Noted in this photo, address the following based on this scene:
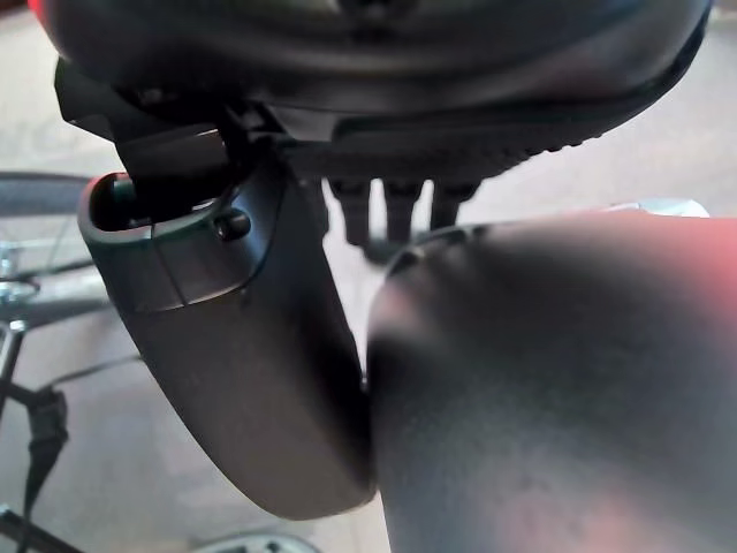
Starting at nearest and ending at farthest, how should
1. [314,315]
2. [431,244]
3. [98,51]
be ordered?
[98,51] → [314,315] → [431,244]

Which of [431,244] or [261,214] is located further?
[431,244]

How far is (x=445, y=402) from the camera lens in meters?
0.067

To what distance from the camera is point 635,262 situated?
6.6cm

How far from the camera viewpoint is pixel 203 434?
69 mm

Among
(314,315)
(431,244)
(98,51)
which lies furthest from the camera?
(431,244)

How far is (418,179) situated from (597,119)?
0.037m

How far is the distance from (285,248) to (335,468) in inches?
2.01

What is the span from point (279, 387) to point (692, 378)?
2.64 inches

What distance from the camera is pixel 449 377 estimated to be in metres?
0.069

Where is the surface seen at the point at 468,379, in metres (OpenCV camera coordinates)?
(0.020, 0.018, 0.067)

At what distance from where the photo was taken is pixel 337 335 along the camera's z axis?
72mm

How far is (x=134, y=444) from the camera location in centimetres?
53.5

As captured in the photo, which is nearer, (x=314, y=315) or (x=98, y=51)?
(x=98, y=51)

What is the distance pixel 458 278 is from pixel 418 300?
0.037 ft

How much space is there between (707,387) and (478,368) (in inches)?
1.30

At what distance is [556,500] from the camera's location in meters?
0.054

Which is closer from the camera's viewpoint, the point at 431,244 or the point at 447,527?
the point at 447,527

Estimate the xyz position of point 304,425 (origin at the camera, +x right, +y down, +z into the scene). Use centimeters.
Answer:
(-1.3, 2.8, 7.0)

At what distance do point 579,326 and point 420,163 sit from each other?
0.145 ft

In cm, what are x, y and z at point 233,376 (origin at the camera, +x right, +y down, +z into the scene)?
(-2.4, 1.6, 6.2)

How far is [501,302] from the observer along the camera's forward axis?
75 mm

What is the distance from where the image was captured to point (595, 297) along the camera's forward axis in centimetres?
6.6
